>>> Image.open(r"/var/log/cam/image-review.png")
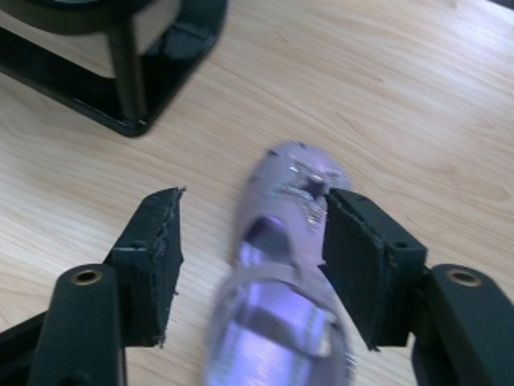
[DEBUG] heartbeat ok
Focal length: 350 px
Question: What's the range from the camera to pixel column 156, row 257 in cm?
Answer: Pixel column 156, row 257 has a depth from the camera of 7.4cm.

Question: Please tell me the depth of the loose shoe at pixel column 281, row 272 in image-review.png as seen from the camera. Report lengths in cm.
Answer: The camera sees the loose shoe at pixel column 281, row 272 in image-review.png at a depth of 15.5cm.

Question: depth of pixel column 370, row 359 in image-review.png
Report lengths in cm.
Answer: The range from the camera to pixel column 370, row 359 in image-review.png is 20.4cm.

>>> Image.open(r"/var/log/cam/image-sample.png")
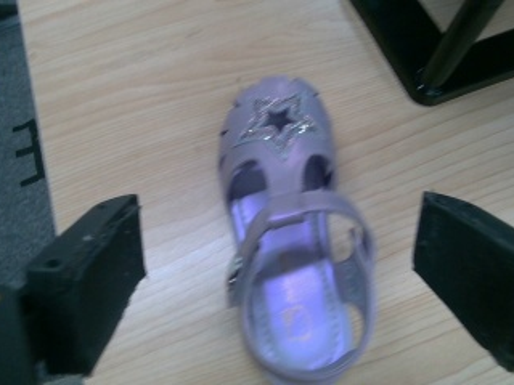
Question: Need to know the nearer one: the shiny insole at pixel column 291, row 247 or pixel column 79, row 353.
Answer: Between pixel column 79, row 353 and the shiny insole at pixel column 291, row 247, the nearer to the camera turns out to be pixel column 79, row 353.

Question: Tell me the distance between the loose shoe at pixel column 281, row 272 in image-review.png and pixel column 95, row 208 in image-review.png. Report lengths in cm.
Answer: Pixel column 95, row 208 in image-review.png lies at a distance from the loose shoe at pixel column 281, row 272 in image-review.png of about 12.7cm.

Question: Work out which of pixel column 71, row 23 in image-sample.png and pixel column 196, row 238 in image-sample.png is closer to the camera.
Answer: Between pixel column 71, row 23 in image-sample.png and pixel column 196, row 238 in image-sample.png, the one that comes first in depth is pixel column 196, row 238 in image-sample.png.

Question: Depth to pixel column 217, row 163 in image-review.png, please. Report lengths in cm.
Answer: From where the picture was taken, pixel column 217, row 163 in image-review.png is about 24.0cm away.

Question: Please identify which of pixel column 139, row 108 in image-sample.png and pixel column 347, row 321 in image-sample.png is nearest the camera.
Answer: Comparing how far pixel column 139, row 108 in image-sample.png and pixel column 347, row 321 in image-sample.png are from the camera, the nearer is pixel column 347, row 321 in image-sample.png.

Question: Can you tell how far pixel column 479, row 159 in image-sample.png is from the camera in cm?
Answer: The depth of pixel column 479, row 159 in image-sample.png is 22.4cm.

